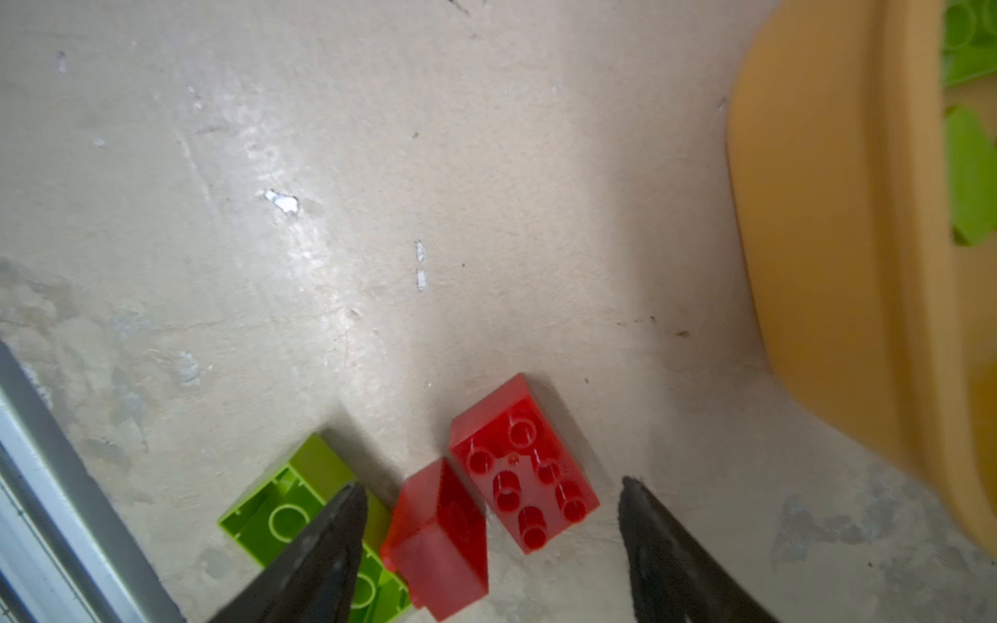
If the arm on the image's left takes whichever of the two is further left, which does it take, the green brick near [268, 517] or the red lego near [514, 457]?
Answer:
The green brick.
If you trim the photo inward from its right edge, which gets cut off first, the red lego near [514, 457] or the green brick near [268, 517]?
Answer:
The red lego.
